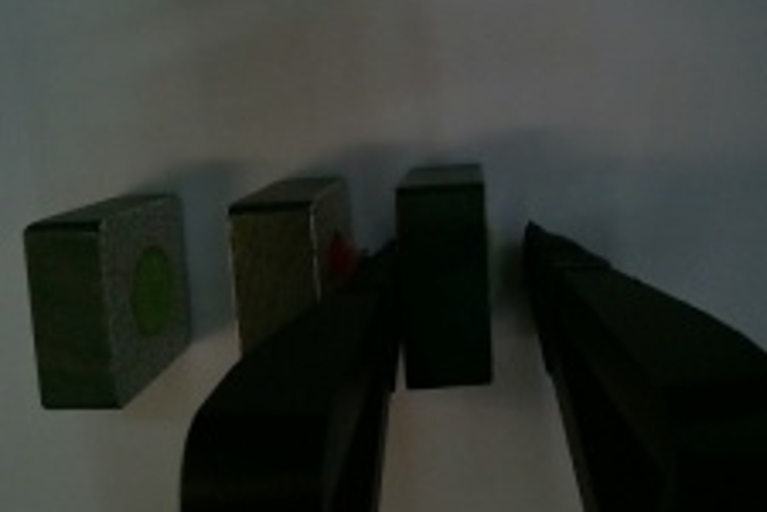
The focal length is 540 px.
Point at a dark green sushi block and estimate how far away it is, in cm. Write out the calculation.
Location: (444, 281)
Endpoints: (402, 278), (484, 274)
Span in pixels = √((484 - 402)² + (278 - 274)²) = 82 px
Physical span ≈ 1.9 cm
Depth = focal length × physical span / span in pixels = 540 × 1.9 / 82 = 12.5 cm
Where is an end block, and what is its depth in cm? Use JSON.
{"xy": [103, 308], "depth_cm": 13.1}
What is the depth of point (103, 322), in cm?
13.1
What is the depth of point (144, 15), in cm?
16.0
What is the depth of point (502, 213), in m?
0.159
